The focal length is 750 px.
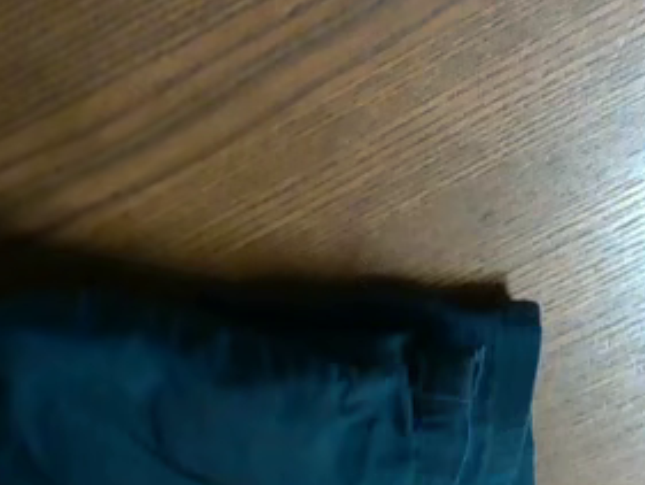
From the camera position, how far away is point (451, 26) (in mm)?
192

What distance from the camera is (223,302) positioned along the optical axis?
0.721 feet

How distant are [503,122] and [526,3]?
3.2cm

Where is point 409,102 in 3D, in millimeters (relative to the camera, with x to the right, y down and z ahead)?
(24, -38, 199)

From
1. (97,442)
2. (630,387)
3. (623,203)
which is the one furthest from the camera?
(630,387)

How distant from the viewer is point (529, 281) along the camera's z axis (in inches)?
8.67

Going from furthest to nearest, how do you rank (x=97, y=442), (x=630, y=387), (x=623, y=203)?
(x=630, y=387), (x=623, y=203), (x=97, y=442)

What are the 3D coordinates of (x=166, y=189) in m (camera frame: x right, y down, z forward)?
(-0.043, -0.015, 0.207)

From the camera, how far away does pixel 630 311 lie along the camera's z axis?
0.225 meters

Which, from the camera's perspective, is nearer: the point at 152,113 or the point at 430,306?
the point at 152,113

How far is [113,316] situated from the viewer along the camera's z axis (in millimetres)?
186

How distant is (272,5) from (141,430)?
0.112m

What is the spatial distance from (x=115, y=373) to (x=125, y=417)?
0.040 ft

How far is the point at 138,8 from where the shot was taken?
189 millimetres

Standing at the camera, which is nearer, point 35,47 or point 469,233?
point 35,47

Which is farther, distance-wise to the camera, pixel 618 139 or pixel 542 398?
pixel 542 398

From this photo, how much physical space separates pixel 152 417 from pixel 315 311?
0.057 metres

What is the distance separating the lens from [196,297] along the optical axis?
219 millimetres

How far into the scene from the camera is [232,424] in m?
0.184

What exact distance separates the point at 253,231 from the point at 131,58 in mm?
57

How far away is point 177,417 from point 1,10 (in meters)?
0.111

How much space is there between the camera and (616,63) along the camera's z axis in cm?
19.7

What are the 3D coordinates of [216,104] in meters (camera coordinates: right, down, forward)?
(-0.028, -0.037, 0.198)
